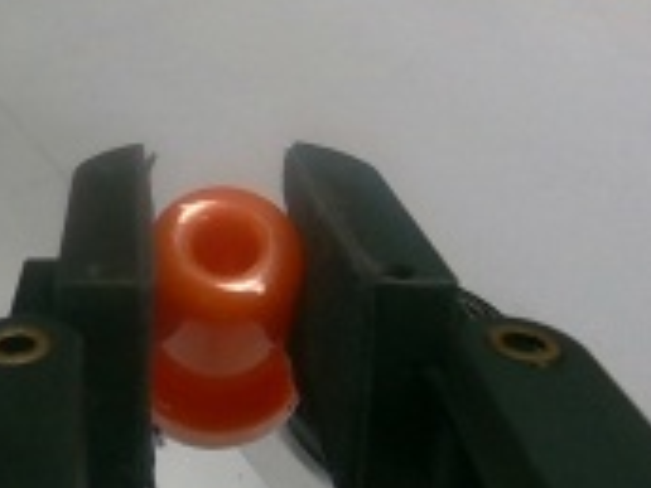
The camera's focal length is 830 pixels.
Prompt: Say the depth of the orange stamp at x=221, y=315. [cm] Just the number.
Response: 9

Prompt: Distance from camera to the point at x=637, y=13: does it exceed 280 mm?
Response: Yes

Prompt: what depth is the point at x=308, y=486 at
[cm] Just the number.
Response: 22

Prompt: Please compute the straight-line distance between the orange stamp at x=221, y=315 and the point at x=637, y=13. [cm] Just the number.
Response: 37

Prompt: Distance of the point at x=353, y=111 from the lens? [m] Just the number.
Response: 0.35

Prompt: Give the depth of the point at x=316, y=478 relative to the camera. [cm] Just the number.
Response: 23

